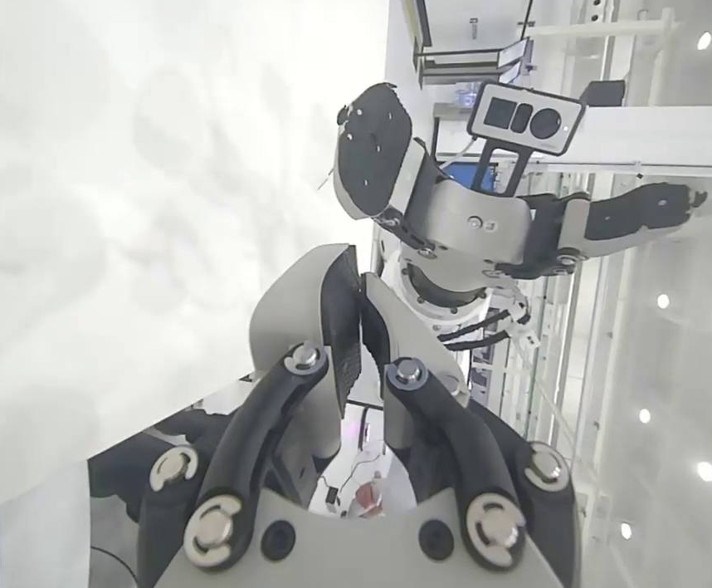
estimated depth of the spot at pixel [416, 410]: 8.3cm
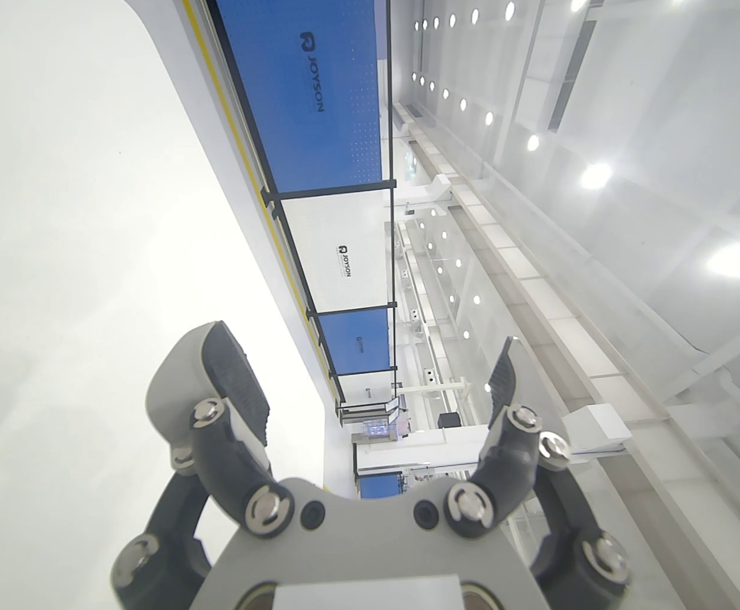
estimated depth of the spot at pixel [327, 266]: 263.0cm
